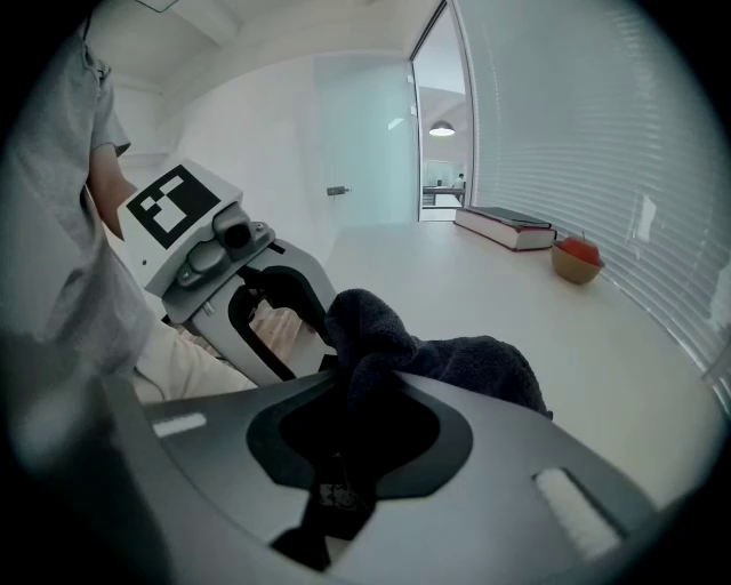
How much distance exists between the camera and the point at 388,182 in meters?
1.558

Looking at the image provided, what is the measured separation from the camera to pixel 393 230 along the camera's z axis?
506mm

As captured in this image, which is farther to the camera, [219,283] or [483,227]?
[483,227]

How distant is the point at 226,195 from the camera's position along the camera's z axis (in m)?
0.098

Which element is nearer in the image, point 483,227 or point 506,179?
point 483,227

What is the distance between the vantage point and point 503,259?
290 millimetres

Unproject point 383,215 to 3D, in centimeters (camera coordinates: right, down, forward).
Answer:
(17.6, -74.0, 171.5)

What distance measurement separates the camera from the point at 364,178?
1.519 m

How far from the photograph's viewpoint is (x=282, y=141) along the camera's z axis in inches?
49.15

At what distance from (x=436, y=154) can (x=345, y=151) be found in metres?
1.197

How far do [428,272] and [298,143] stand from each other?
71.72 inches

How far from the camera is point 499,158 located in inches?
21.08

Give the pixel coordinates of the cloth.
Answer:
[457,360]

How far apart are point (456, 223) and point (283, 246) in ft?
1.906

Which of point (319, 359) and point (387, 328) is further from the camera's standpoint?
point (319, 359)

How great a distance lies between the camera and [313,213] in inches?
63.75

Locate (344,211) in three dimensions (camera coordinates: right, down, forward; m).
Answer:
(-0.221, -0.752, 1.653)

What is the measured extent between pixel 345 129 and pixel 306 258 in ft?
5.990
